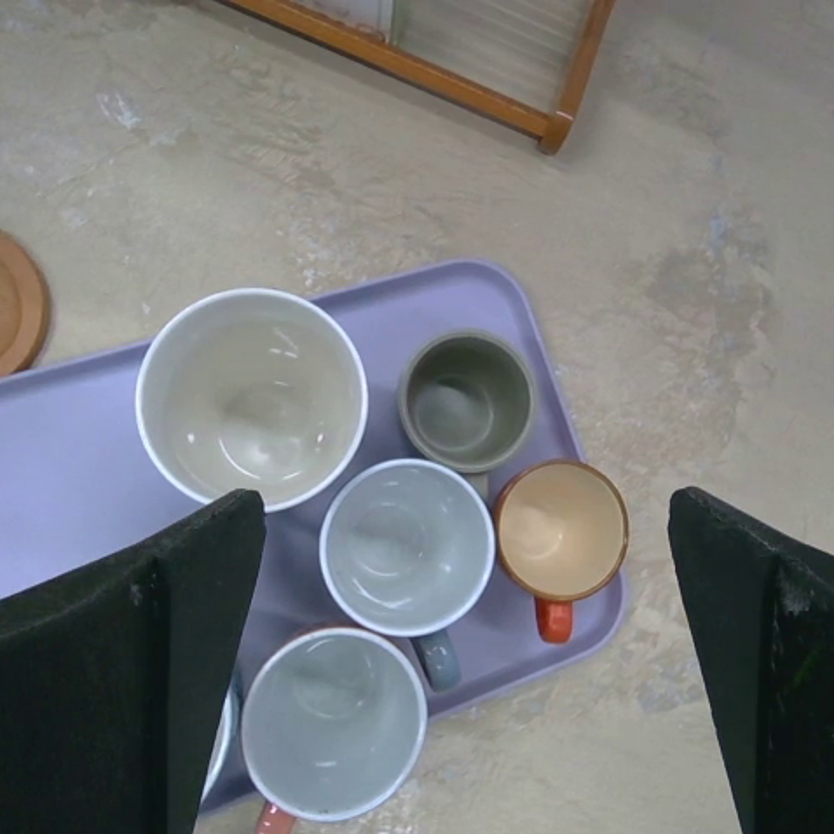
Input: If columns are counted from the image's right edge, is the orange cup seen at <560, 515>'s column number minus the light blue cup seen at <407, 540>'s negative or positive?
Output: negative
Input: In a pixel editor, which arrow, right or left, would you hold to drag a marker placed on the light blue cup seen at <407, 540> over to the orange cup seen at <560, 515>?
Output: right
